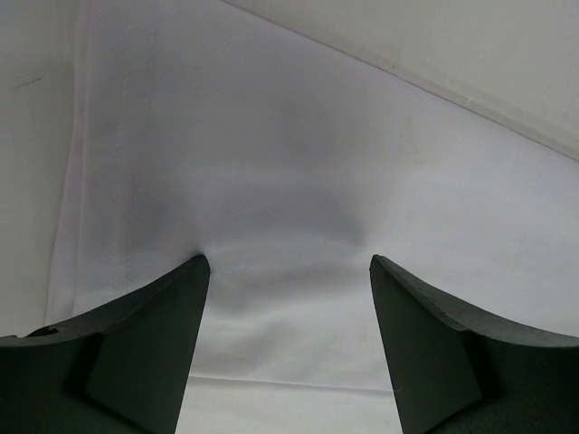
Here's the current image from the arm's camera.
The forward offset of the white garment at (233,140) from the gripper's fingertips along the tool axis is 0.9 in.
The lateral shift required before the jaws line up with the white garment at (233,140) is 0.7 in left.
